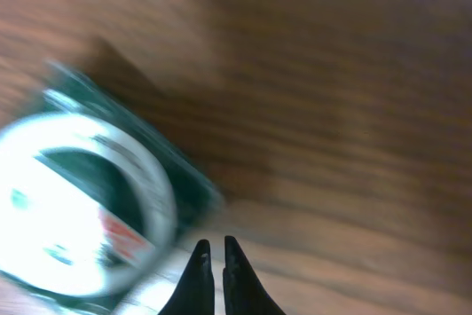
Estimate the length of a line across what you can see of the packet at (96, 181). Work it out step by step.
Real size ~ 7.4 cm
Edge pixels: (12, 281), (146, 123)
Apparent size = sqrt((146 - 12)**2 + (281 - 123)**2) = 207 px
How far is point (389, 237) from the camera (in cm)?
12.5
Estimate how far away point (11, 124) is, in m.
0.10
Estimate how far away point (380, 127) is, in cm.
11.9
